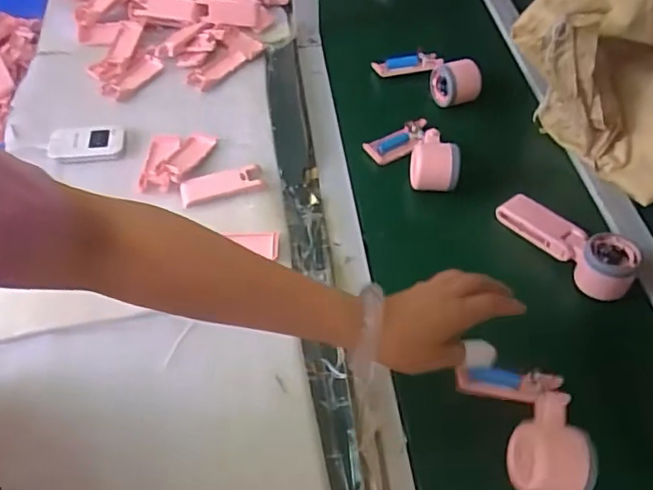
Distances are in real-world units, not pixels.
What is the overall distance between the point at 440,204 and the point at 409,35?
651 mm

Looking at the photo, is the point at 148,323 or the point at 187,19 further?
the point at 187,19

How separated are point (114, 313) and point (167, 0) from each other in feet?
1.87

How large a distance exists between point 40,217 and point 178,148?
418 millimetres

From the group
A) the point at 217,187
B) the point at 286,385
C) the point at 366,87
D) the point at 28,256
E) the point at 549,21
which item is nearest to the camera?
the point at 28,256

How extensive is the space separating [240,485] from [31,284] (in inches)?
10.00

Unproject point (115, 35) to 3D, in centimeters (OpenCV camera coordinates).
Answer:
(-33.4, -33.0, 88.7)

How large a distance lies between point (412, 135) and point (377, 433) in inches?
16.88

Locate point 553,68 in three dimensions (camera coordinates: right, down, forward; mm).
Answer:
(260, -201, 638)

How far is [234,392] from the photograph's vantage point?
53.5 centimetres

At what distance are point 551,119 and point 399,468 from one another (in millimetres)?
528

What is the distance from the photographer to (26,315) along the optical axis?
597mm

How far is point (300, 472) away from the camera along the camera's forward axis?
48.9 cm

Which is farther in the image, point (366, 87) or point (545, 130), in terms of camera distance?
point (366, 87)

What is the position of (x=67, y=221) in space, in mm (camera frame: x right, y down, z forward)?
(-155, -14, 332)

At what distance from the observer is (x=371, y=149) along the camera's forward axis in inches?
29.29

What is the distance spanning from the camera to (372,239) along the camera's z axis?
2.529 feet

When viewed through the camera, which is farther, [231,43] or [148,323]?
[231,43]

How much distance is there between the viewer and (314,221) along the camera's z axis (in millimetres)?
676

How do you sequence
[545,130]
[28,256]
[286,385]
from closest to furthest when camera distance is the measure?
[28,256] < [286,385] < [545,130]

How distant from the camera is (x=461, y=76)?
805mm

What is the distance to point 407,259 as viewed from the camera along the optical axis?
0.75 metres

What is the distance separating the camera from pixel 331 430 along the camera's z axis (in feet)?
1.69
